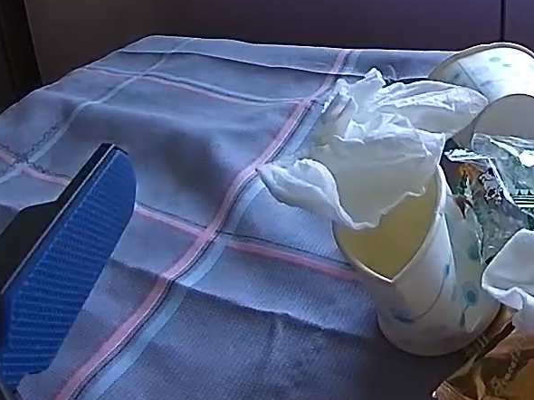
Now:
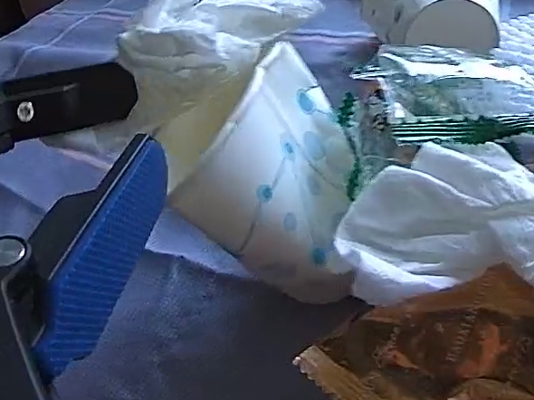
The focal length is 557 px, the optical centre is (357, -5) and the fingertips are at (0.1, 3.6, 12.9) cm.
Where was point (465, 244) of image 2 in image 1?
out of view
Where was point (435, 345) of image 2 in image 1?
out of view
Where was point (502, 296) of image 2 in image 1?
out of view
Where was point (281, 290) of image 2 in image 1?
[396, 344]
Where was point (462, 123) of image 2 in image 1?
out of view
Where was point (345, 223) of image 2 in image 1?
[486, 278]
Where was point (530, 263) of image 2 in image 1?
out of view
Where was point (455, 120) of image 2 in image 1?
out of view
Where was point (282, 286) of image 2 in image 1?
[403, 341]
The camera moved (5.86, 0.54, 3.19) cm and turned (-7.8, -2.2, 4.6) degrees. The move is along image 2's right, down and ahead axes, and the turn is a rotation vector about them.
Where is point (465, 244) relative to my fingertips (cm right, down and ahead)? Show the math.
Match in image 1: out of view, so can't triangulate
Depth by eye ≈ 12.9 cm
Right of the camera ≈ 2.7 cm
Down from the camera ≈ 6.3 cm
From the fingertips = (right, down, depth) - fingertips = (2.7, 6.3, 12.9) - (0.1, 3.6, 12.9) = (2.6, 2.7, 0.0) cm
Between the fingers? no
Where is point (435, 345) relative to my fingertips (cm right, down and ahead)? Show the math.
Match in image 1: out of view, so can't triangulate
Depth by eye ≈ 13.5 cm
Right of the camera ≈ 2.2 cm
Down from the camera ≈ 10.0 cm
From the fingertips = (right, down, depth) - fingertips = (2.2, 10.0, 13.5) - (0.1, 3.6, 12.9) = (2.1, 6.4, 0.6) cm
Between the fingers? no
